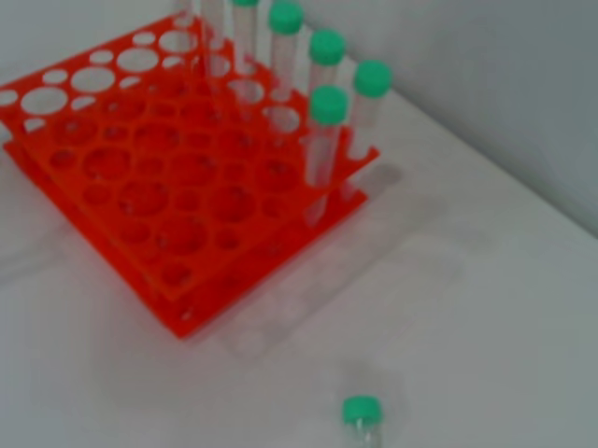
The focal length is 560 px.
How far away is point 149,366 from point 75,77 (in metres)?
0.283

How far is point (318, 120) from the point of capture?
1.099 feet

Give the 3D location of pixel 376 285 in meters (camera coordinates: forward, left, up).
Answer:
(0.402, -0.050, -0.043)

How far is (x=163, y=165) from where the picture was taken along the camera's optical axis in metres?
0.386

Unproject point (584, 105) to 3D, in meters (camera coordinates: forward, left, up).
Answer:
(0.413, -0.202, 0.087)

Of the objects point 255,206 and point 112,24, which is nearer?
point 255,206

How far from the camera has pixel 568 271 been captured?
0.427 metres

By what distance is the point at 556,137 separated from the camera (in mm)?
444

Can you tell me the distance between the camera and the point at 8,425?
324mm

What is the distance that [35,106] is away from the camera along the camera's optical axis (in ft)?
1.570

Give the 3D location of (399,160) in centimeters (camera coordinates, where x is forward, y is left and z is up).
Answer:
(48.2, -8.0, 5.6)

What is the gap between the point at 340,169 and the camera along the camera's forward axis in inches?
15.51

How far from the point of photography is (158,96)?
43.3 cm

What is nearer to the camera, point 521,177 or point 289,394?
point 289,394

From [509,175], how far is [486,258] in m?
0.097

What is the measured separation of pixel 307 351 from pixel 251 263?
7.2 centimetres

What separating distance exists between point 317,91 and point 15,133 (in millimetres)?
209

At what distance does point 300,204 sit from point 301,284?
2.39 inches

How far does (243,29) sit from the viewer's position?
42.7cm

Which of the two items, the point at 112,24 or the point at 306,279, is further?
the point at 112,24

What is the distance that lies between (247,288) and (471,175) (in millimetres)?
220
